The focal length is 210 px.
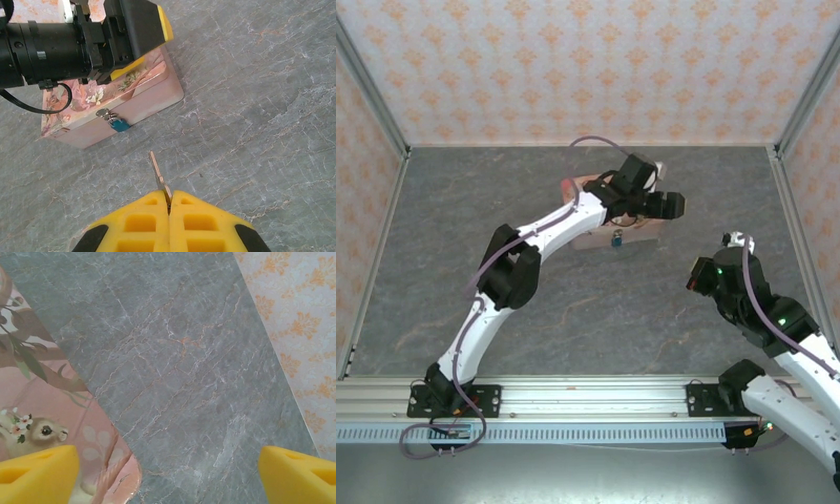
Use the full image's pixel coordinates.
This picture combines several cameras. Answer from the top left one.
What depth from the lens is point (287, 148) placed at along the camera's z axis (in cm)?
26.6

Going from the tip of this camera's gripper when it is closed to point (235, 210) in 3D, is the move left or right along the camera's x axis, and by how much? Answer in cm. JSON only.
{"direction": "right", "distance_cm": 8.3}

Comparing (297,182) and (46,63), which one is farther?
(297,182)

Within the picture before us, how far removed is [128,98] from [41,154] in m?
0.29

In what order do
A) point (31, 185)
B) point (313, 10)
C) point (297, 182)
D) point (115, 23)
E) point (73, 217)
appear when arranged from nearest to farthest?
point (115, 23) → point (297, 182) → point (313, 10) → point (73, 217) → point (31, 185)

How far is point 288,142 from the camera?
0.880 feet

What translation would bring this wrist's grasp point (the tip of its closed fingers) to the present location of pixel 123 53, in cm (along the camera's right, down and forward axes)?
(-4.3, -10.0, 9.4)

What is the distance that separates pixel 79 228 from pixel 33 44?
30.5cm

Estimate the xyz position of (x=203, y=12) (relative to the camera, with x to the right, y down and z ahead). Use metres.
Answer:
(0.070, -0.230, 0.420)

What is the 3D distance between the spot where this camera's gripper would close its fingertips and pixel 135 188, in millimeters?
257

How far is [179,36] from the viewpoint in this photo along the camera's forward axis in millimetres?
422

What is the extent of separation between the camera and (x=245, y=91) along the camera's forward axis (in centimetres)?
31.9

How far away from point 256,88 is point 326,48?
0.361 feet

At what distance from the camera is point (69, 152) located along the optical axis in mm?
427

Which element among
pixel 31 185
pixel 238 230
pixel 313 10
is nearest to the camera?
pixel 238 230

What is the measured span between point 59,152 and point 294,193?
1.432 feet

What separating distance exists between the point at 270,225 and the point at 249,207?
2.9 centimetres

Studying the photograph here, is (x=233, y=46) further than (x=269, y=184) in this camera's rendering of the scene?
Yes

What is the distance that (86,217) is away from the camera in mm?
352

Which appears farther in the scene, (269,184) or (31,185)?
(31,185)

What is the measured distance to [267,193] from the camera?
0.26 m

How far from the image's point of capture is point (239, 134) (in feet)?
0.98

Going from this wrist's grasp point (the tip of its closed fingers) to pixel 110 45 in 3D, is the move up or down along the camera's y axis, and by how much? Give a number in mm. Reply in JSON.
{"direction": "up", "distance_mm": 105}

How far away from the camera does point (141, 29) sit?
0.615ft

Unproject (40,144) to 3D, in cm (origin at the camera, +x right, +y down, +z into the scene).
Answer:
(-30.3, 4.9, 47.5)

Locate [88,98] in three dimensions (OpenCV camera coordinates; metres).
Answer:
(-0.133, -0.043, 0.334)

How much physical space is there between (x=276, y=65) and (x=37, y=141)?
0.53m
